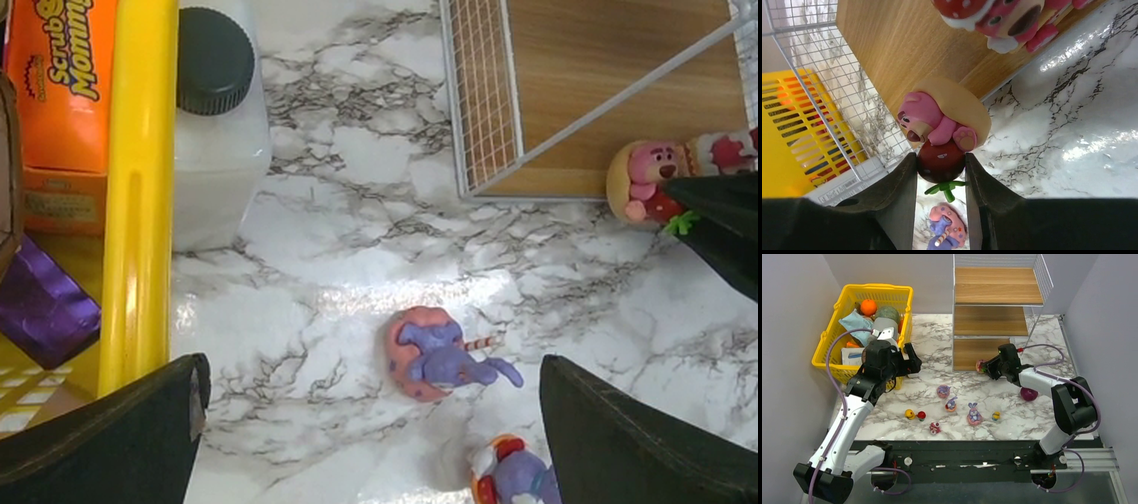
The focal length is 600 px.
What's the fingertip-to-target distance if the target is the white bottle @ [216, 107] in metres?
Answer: 0.124
